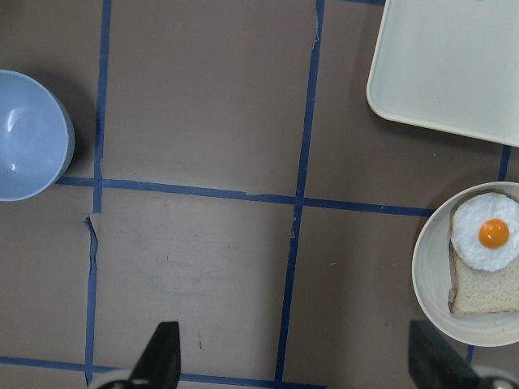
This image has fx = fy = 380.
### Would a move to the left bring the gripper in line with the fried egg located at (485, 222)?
No.

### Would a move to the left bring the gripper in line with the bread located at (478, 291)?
No.

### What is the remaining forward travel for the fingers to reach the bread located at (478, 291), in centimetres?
28.1

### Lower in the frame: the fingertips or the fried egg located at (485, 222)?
The fingertips.

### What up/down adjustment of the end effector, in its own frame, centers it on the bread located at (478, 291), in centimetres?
down: 8.7

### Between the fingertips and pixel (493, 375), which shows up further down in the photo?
Pixel (493, 375).

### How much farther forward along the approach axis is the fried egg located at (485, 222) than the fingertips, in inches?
10.6

